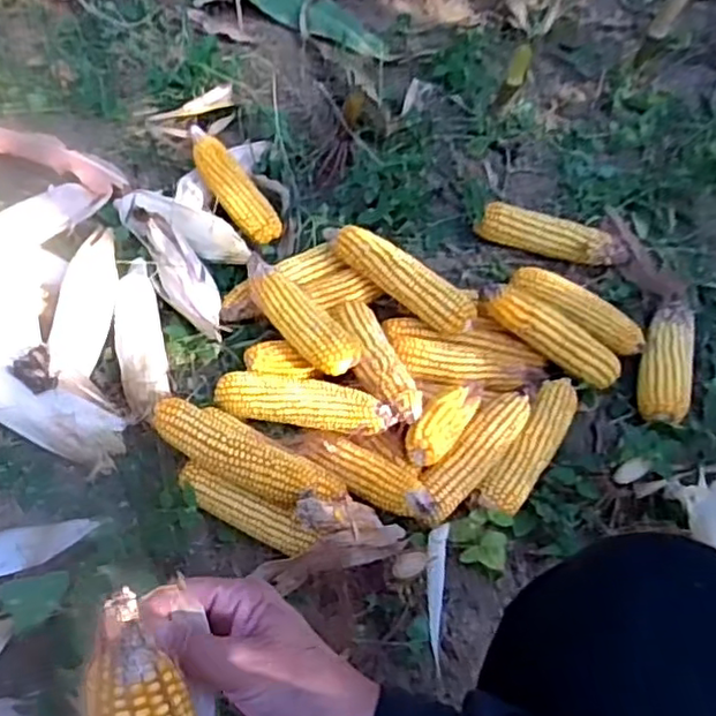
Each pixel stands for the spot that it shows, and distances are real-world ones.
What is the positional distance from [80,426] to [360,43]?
35.84 inches

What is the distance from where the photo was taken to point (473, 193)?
1143 millimetres

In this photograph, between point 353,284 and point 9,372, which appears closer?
point 9,372

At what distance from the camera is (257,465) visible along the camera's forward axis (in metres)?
0.71

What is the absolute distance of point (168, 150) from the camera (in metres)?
1.09

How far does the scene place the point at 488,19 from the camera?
1.44 meters

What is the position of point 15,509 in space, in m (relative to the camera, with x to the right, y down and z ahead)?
(-0.377, 0.166, 0.696)

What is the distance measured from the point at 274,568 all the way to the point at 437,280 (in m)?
0.41

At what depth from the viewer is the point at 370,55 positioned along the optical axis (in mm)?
1324

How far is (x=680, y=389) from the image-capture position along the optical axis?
38.03 inches

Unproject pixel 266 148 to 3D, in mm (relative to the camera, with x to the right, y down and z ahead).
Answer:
(-144, -295, 1074)

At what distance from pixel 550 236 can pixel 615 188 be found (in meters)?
0.19

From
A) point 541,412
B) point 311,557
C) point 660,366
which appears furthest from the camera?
point 660,366

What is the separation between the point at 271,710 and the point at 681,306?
2.933 feet

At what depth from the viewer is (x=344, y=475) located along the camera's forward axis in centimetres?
77.6

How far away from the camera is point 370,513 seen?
0.75 m

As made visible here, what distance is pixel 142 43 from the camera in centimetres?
121.9

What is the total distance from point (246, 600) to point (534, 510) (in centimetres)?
55.1

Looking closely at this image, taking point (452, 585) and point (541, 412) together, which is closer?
point (452, 585)

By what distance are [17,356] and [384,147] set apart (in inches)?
26.31

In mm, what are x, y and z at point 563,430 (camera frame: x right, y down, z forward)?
(223, 93, 875)

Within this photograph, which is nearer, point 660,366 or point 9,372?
point 9,372

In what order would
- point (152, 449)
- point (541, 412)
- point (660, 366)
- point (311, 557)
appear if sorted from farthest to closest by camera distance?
point (660, 366)
point (541, 412)
point (152, 449)
point (311, 557)
